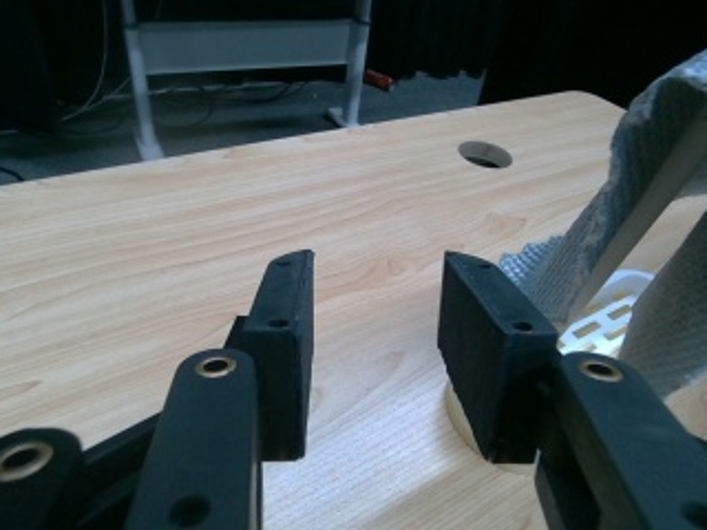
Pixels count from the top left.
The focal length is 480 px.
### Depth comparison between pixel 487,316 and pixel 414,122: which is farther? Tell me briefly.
Farther: pixel 414,122

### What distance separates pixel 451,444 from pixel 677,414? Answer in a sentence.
My estimate is 0.125 m.

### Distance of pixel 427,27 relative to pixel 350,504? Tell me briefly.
Around 2.408 m, point to point.

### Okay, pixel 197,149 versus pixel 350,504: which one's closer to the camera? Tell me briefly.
Pixel 350,504.

